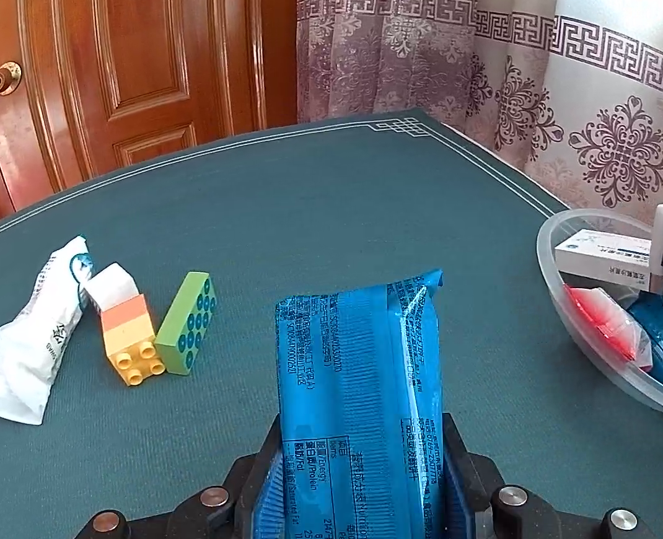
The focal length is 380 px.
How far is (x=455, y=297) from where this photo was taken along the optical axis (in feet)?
0.84

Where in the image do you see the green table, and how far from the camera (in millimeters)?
(272, 235), 317 millimeters

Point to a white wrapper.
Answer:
[35,340]

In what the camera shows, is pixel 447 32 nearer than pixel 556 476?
No

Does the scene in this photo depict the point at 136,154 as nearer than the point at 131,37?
No

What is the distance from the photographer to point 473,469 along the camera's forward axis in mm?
82

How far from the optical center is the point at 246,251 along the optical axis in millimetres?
300

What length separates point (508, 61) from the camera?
439 millimetres

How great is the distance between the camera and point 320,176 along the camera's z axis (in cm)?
39.6

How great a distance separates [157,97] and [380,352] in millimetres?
840

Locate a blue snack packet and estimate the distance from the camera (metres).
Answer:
[360,416], 0.092 metres

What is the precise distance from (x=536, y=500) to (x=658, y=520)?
167mm

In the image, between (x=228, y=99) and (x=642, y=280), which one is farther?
(x=228, y=99)

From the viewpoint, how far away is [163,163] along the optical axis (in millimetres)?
446

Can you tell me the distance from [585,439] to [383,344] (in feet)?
0.54

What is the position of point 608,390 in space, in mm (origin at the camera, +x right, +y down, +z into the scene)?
(177, 72, 189)

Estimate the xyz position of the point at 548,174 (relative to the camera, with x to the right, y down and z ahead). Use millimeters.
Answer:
(256, -124, 399)

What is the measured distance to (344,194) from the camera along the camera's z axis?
367 millimetres

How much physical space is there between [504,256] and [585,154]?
20.5 centimetres

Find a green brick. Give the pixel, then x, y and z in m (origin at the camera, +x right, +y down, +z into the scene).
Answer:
(184,325), at (-0.084, 0.030, 0.206)

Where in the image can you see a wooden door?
(116, 25)

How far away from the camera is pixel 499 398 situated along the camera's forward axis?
0.632ft
